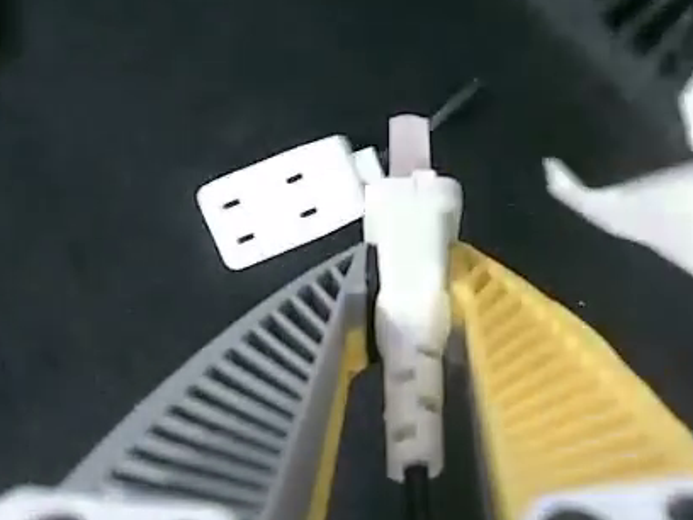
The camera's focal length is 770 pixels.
The width of the white socket block is 3.1 cm.
Measured along its longest side, the white socket block is about 5.2 cm.
Between the white plug and the white socket block, the one that comes first in depth is the white plug.
